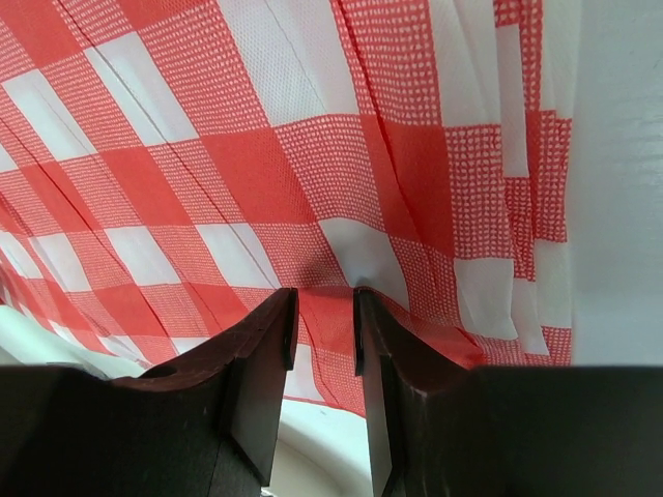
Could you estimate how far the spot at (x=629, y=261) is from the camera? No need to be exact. roughly 9 cm
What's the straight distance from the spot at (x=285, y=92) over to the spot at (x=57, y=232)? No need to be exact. roughly 17 cm
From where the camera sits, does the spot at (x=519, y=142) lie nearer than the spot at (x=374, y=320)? yes
